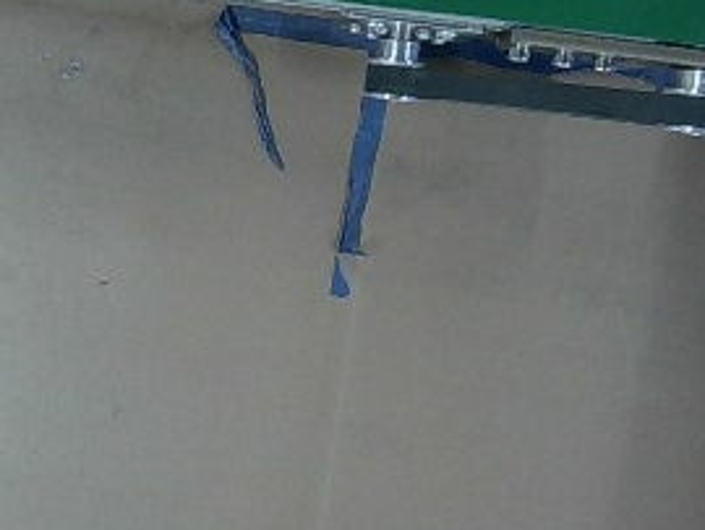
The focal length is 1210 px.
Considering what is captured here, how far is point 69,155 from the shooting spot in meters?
0.466

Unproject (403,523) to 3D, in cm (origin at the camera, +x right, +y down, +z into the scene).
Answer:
(2.0, 10.3, 49.3)

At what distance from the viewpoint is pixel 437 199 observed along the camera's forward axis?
18.92 inches

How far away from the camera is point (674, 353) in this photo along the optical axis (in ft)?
1.627

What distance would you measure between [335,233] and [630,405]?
5.36 inches

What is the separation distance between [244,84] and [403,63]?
7.1 cm

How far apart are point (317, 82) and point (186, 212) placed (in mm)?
72

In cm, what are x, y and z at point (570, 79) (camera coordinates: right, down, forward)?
(7.4, -6.3, 41.9)

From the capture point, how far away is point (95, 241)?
0.470m

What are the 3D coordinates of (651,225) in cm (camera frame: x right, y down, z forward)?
(11.7, -1.6, 48.9)

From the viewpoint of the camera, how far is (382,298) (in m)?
0.483

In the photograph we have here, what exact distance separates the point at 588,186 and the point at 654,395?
0.287 feet

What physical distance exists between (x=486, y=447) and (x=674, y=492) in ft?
0.255

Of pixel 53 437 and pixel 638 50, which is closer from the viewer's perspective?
pixel 638 50

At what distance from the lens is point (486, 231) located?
1.587ft

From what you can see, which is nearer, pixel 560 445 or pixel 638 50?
pixel 638 50

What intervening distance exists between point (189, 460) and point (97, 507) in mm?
41

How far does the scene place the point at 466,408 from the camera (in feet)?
1.609

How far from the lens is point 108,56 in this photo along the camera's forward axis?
463 mm

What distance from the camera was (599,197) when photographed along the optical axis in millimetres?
486

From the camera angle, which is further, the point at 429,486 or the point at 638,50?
the point at 429,486
